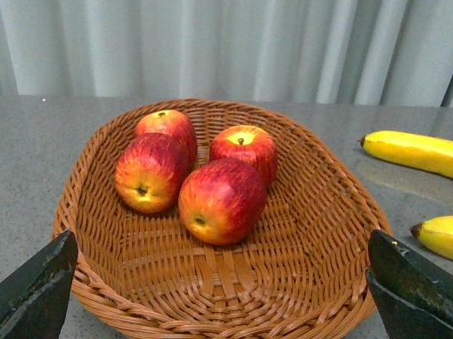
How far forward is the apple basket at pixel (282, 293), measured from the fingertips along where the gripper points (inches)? Roughly 3.7 in.
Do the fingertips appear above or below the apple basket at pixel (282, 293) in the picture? In the picture, the fingertips are above the apple basket at pixel (282, 293).
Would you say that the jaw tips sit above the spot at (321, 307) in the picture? Yes.
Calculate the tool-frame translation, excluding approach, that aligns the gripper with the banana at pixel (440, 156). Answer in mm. In the tool frame, pointing the fingers straight at the banana at pixel (440, 156) calls for a shift of 301 mm to the right and 131 mm down.
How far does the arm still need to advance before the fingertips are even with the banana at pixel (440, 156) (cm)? 28.8 cm more.
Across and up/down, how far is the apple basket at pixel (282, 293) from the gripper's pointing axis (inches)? You'd move 2.4 in to the right and 5.5 in down.
